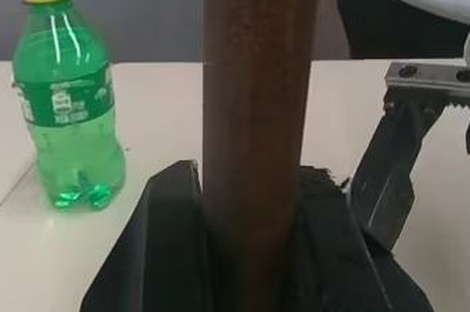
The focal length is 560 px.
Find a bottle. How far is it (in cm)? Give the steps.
Position in the image: (61, 62)
Edges: (20, 95), (109, 81)
Apparent size = sqrt((109 - 20)^2 + (95 - 81)^2) = 90 px
Real size ≈ 5.6 cm
Depth = focal length * real size / apparent size = 560 * 5.6 / 90 = 34.8 cm
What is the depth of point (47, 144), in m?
0.36
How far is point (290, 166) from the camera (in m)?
0.07
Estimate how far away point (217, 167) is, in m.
0.07
